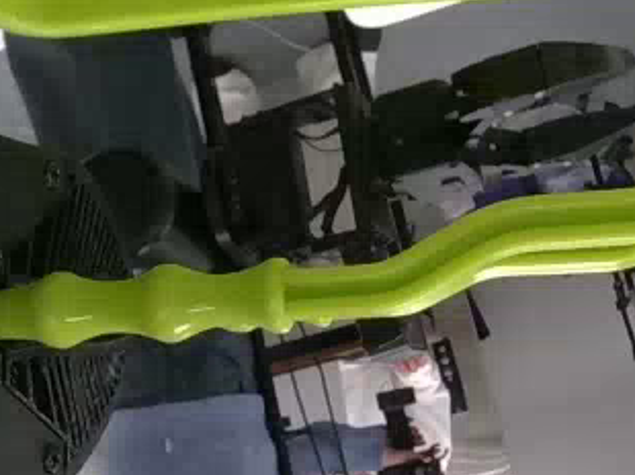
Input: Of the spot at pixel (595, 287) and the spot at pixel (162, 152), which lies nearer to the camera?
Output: the spot at pixel (162, 152)
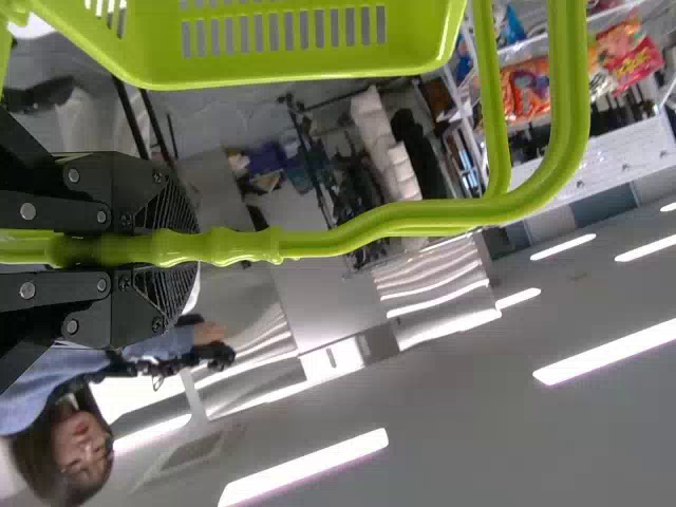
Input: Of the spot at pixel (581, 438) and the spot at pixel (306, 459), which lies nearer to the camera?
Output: the spot at pixel (581, 438)
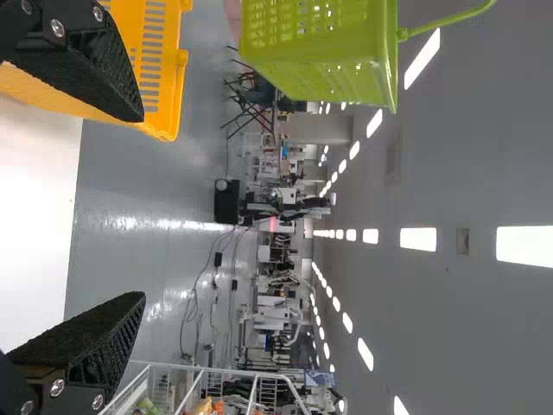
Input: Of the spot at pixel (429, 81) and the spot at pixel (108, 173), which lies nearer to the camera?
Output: the spot at pixel (108, 173)
